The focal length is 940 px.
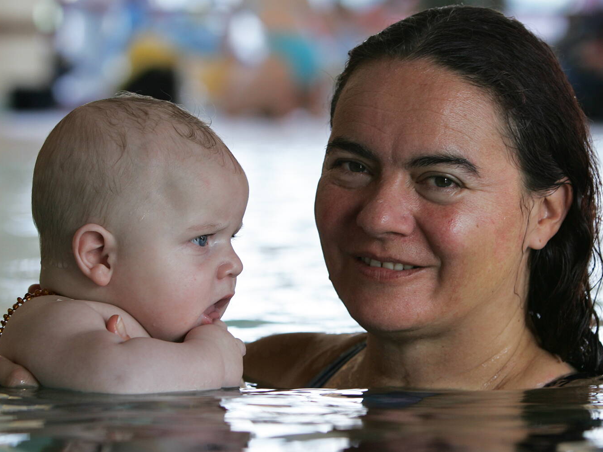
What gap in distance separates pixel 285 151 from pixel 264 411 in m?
10.5

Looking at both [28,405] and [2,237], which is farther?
[2,237]

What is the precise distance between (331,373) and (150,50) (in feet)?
63.5

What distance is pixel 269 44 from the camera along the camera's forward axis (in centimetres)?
2149

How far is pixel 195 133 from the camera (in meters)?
2.28

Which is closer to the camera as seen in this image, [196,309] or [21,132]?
[196,309]

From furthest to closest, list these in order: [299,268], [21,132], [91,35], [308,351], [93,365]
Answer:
1. [91,35]
2. [21,132]
3. [299,268]
4. [308,351]
5. [93,365]

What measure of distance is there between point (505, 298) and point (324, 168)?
0.59m

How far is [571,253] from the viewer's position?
252cm

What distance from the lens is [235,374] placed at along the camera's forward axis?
2.22 meters

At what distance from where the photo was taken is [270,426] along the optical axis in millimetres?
1971

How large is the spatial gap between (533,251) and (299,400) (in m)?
0.78

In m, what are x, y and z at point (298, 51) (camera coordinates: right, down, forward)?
(-0.08, -4.03, 21.69)

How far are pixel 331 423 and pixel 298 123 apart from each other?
19453 millimetres

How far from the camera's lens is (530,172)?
2.30 meters

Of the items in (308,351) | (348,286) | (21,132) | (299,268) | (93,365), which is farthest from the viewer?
(21,132)

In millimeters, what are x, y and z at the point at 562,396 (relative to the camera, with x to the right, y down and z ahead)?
(640, 418, 2291)

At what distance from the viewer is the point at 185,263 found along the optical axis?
7.21 ft

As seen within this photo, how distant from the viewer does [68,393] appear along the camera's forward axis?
2.05m

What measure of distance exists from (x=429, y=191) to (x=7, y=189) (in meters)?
6.92

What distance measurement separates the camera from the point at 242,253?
5.54 meters

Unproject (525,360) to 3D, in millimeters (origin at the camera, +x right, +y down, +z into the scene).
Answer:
(612, 368, 2549)

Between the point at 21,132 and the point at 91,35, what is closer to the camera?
the point at 21,132
